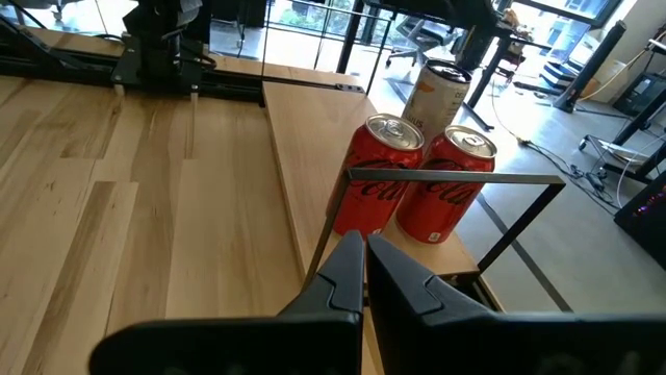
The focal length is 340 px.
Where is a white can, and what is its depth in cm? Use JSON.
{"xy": [442, 82], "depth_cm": 34.4}
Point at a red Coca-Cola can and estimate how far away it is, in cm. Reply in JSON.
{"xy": [435, 203], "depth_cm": 33.5}
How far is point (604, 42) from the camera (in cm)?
366.8
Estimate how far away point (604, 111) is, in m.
4.445
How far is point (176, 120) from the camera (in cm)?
50.6
